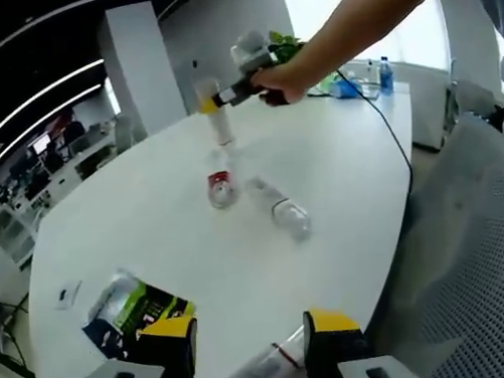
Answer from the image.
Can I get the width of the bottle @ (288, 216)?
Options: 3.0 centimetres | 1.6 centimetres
3.0 centimetres
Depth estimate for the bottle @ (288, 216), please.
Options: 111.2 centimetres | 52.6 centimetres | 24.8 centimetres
24.8 centimetres
